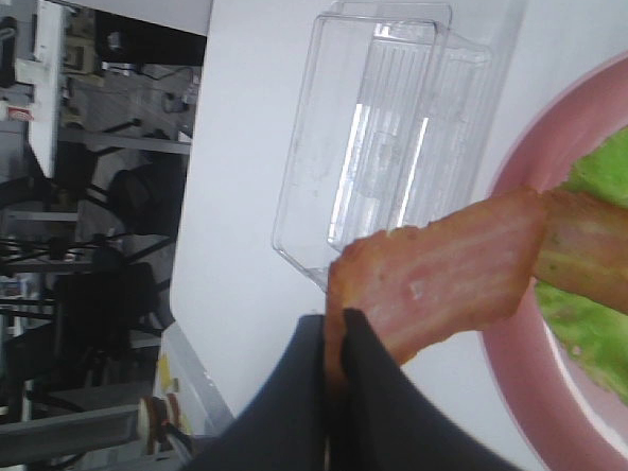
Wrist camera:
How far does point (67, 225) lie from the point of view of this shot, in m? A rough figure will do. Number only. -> 4.8
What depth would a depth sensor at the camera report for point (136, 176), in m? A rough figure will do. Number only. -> 2.5
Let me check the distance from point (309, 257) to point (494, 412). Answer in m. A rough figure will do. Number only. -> 0.2
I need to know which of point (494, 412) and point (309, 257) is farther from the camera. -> point (309, 257)
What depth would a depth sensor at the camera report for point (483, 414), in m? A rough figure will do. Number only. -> 0.3
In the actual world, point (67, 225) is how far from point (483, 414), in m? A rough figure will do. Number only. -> 5.1
